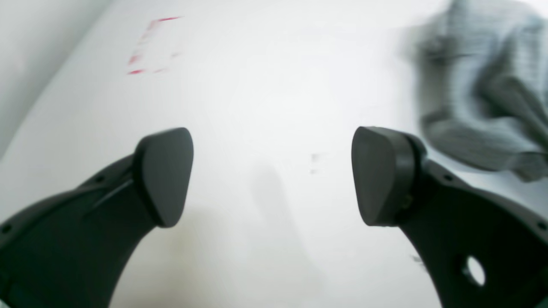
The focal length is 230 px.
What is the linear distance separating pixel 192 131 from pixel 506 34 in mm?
366

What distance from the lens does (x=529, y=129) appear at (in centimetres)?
20.4

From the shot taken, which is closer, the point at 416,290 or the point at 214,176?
the point at 416,290

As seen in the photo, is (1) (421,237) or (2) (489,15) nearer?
(1) (421,237)

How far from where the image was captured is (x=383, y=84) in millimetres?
284

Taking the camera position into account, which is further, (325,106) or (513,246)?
(325,106)

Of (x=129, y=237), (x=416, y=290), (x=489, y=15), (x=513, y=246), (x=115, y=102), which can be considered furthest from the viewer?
(x=115, y=102)

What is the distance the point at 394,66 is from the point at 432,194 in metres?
0.28

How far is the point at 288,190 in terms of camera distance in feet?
0.77

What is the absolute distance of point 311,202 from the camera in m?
0.23

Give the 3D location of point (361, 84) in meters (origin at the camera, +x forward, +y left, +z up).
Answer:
(0.289, -0.103, 0.090)

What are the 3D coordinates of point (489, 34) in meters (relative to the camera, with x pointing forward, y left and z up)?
(0.237, -0.219, 0.127)

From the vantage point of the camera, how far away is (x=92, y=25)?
21.51 inches

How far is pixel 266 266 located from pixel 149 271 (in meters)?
0.11

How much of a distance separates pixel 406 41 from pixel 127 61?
44.7 cm

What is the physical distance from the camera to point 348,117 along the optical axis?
0.880ft

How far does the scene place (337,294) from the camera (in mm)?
182

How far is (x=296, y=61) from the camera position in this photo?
0.33 metres

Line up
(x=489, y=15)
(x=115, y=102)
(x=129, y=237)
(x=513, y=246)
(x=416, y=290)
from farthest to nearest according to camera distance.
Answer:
(x=115, y=102) > (x=489, y=15) > (x=416, y=290) > (x=129, y=237) > (x=513, y=246)

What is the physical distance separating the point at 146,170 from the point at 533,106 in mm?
305

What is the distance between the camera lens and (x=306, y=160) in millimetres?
248

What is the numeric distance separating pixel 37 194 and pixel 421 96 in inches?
19.07

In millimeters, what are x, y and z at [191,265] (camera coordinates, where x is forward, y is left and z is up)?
(211, 79, -99)
